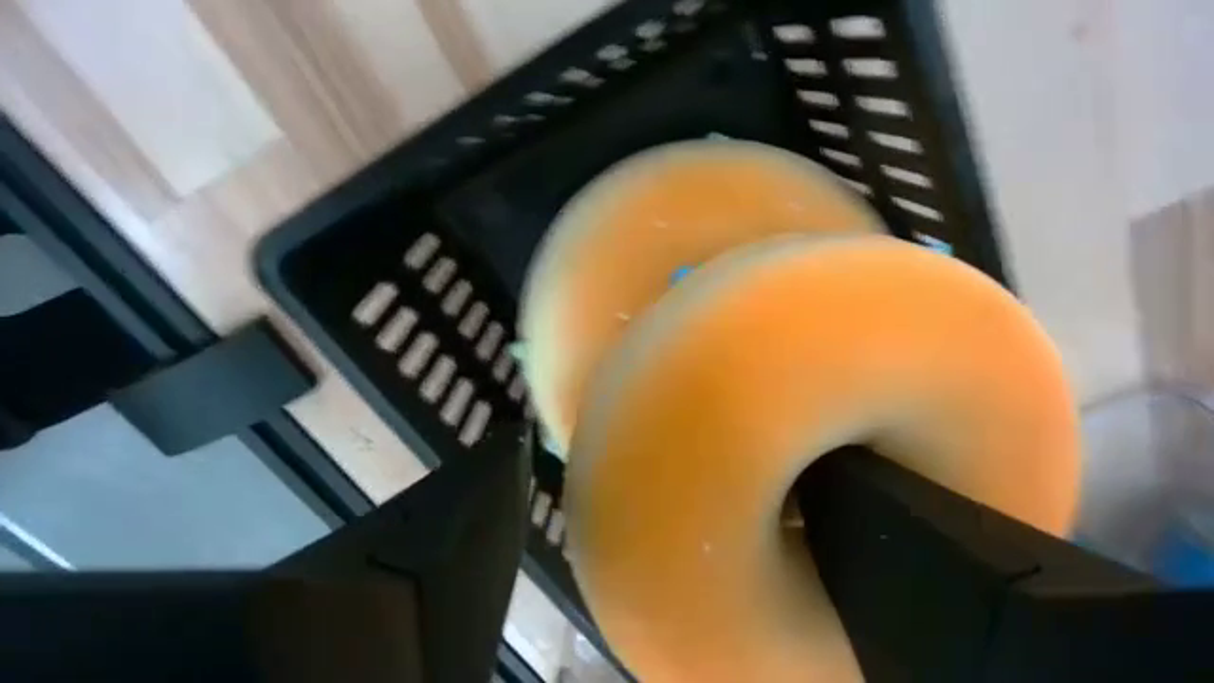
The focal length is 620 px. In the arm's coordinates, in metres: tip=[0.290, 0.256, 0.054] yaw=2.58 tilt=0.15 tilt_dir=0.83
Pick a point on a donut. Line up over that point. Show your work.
Donut: at (835, 418)
Going straight down, the gripper lands at: (667, 450)
Error right in the image ≈ 0.021 m
Error up in the image ≈ 0.021 m
Image right, in the arm's axes = (cos(yaw), sin(yaw)) = (cos(2.58), sin(2.58)) = (-0.846, 0.533)
Image up, in the arm's axes = (-sin(yaw), cos(yaw)) = (-0.533, -0.846)
Move = error right × image right + error up × image up = 0.021 × (-0.846, 0.533) + 0.021 × (-0.533, -0.846) = (-0.029, -0.007) m
Target = tip + move = (0.290, 0.256) + (-0.029, -0.007) = (0.261, 0.249) m
Distance to move = √((-0.029)² + (-0.007)²) = 0.030 m
Lined up before moving (within 0.02 m)? 0.030 ≥ 0.02, so no
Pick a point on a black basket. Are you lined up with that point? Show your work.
Black basket: at (359, 285)
Going straight down, the gripper lands at: (667, 450)
Error right in the image ≈ -0.059 m
Error up in the image ≈ 0.022 m
Image right, in the arm's axes = (cos(yaw), sin(yaw)) = (cos(2.58), sin(2.58)) = (-0.846, 0.533)
Image up, in the arm's axes = (-sin(yaw), cos(yaw)) = (-0.533, -0.846)
Move = error right × image right + error up × image up = -0.059 × (-0.846, 0.533) + 0.022 × (-0.533, -0.846) = (0.038, -0.050) m
Target = tip + move = (0.290, 0.256) + (0.038, -0.050) = (0.328, 0.206) m
Distance to move = √(0.038² + (-0.050)²) = 0.063 m
Lined up (within 0.02 m)? 0.063 ≥ 0.02, so no
